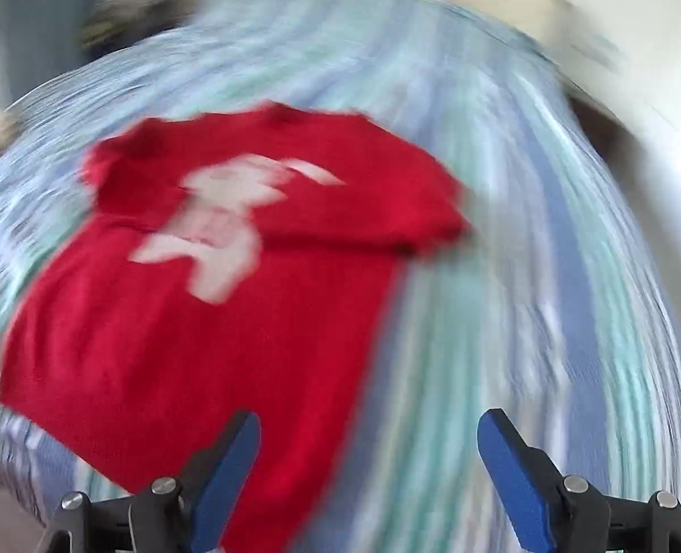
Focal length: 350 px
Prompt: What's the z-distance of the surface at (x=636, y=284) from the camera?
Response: 0.330 meters

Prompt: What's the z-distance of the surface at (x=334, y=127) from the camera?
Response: 0.447 meters

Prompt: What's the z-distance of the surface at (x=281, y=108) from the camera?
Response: 0.473 meters

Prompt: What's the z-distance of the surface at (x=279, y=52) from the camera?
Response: 0.874 meters

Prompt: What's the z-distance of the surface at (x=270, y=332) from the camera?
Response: 0.249 meters

